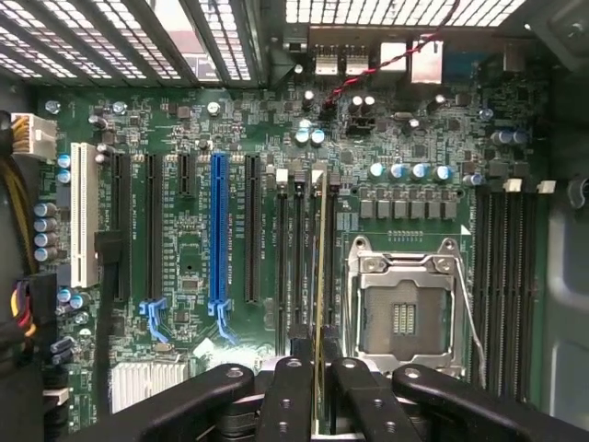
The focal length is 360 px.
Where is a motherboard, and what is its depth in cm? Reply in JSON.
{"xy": [267, 214], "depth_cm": 22.8}
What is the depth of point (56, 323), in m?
0.228
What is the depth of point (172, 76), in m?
0.210
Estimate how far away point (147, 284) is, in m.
0.225
